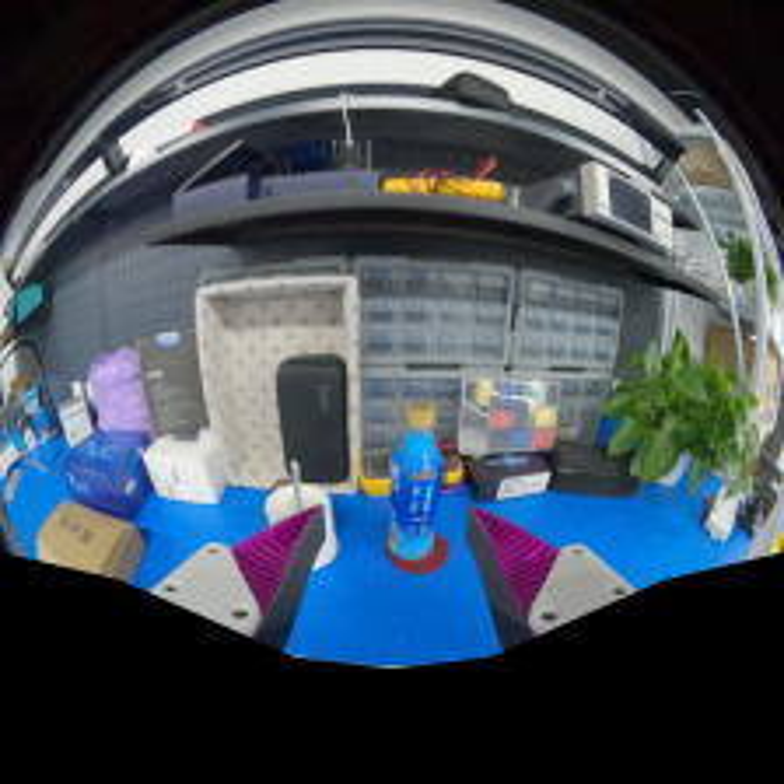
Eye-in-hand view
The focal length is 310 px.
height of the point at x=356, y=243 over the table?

Its height is 0.432 metres.

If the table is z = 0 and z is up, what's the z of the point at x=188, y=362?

Its height is 0.226 metres.

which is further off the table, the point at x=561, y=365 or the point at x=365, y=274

The point at x=365, y=274 is higher.

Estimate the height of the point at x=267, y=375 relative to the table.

Its height is 0.192 metres.

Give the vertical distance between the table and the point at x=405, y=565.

Its height is 0.000 metres.

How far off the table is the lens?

The camera is at 0.342 metres.

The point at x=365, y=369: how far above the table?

Its height is 0.195 metres.

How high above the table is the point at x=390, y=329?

Its height is 0.265 metres.

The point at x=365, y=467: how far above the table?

It's 0.042 metres up.

